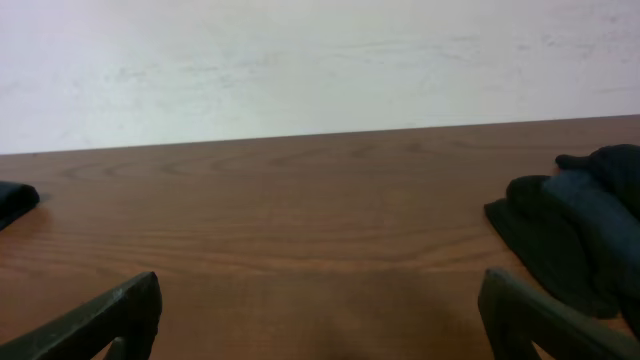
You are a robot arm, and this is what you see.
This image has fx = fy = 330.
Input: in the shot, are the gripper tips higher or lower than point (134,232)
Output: lower
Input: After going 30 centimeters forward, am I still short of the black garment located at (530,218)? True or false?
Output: false
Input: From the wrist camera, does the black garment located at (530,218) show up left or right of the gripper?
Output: right
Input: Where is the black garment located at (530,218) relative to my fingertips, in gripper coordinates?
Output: 22.3 centimeters right, 10.8 centimeters down, 22.1 centimeters forward
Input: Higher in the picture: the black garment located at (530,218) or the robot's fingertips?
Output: the black garment located at (530,218)
